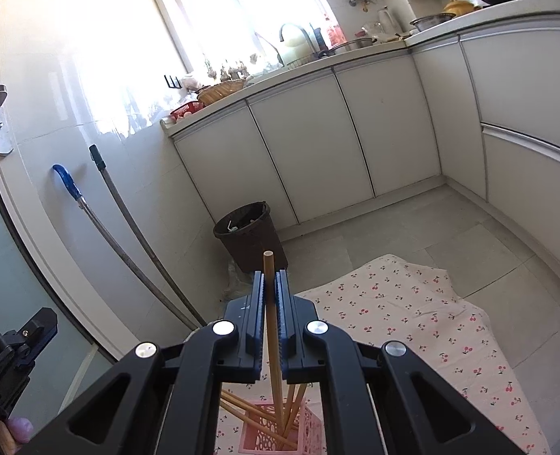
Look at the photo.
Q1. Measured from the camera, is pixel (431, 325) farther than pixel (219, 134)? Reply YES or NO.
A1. NO

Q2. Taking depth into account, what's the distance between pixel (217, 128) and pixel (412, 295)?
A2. 1.001 m

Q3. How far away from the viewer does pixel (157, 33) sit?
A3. 1.120 m

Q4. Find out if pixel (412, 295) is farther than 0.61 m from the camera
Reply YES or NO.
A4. NO

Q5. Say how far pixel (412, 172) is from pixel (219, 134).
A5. 0.953 m

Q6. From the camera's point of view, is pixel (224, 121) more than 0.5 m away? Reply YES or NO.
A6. YES

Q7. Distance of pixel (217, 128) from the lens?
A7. 1.038 m

